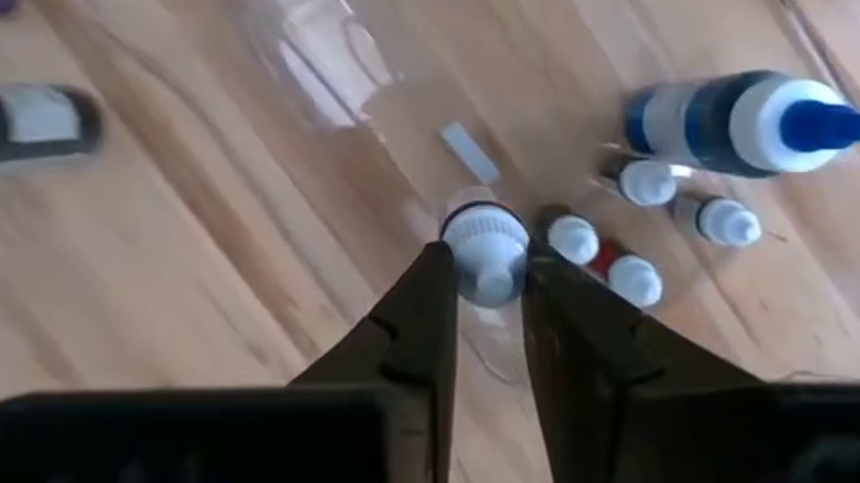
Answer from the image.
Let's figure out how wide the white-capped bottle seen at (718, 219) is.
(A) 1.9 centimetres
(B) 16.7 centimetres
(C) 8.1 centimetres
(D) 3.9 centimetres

(A) 1.9 centimetres

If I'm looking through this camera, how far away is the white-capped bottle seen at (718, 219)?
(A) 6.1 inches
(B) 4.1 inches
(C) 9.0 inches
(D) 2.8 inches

(C) 9.0 inches

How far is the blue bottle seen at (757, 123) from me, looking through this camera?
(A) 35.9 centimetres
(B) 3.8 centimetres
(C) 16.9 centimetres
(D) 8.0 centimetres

(C) 16.9 centimetres

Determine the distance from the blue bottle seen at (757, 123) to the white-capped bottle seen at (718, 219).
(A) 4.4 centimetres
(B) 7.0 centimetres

(B) 7.0 centimetres

